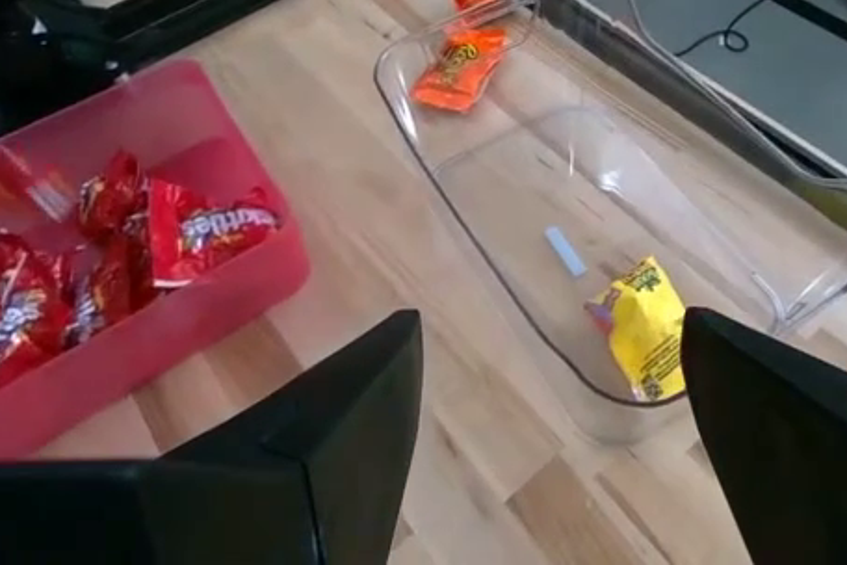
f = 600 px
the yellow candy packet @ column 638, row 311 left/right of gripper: Right.
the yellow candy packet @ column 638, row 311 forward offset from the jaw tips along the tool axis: 20.1 centimetres.
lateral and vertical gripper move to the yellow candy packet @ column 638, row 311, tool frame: Right by 6.3 centimetres, then down by 10.3 centimetres.
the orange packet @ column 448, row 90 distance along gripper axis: 37.4 centimetres.
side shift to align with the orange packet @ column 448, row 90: Left by 5.4 centimetres.
